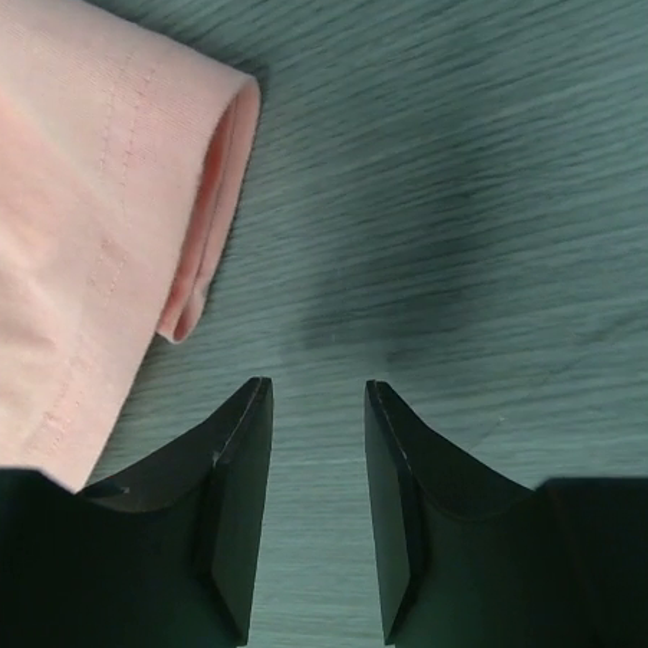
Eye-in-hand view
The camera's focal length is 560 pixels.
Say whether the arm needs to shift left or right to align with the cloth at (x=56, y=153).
left
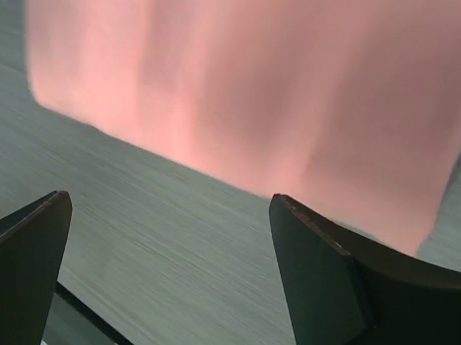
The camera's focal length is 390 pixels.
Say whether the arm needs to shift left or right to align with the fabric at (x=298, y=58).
right
